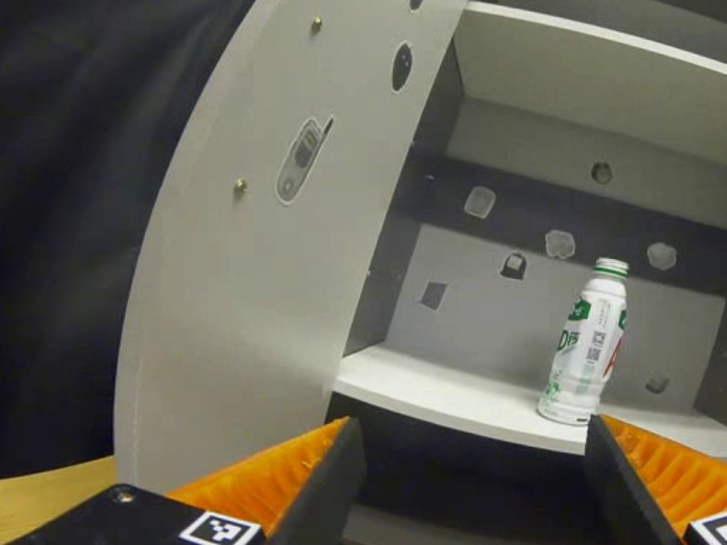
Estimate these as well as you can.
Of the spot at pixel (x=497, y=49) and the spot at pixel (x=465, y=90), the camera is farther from the spot at pixel (x=465, y=90).
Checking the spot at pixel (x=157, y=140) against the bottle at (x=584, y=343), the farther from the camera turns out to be the spot at pixel (x=157, y=140).
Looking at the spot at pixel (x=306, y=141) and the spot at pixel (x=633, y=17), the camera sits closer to the spot at pixel (x=306, y=141).
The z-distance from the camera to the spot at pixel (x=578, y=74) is 17.8 inches.
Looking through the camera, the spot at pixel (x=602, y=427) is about 5.1 inches away.
